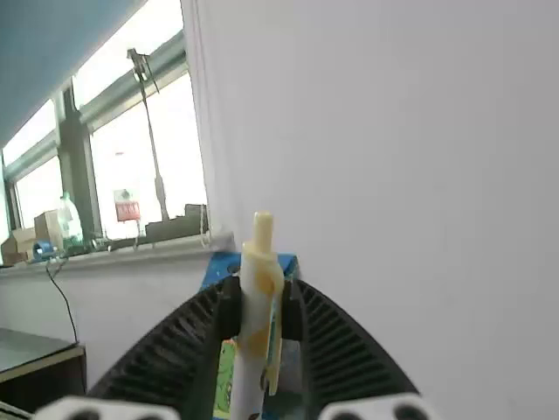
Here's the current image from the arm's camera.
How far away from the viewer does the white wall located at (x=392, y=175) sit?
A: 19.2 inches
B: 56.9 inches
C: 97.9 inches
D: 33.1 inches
A
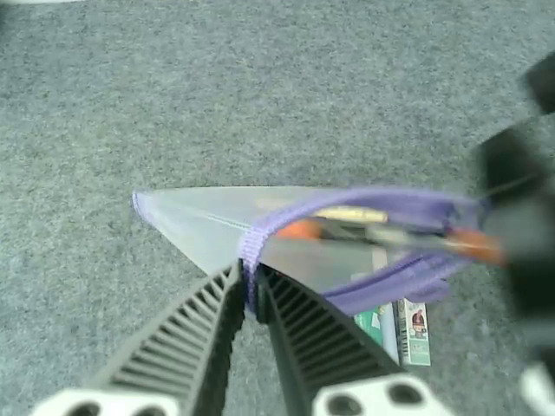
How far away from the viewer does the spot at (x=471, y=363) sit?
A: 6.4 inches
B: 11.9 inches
B
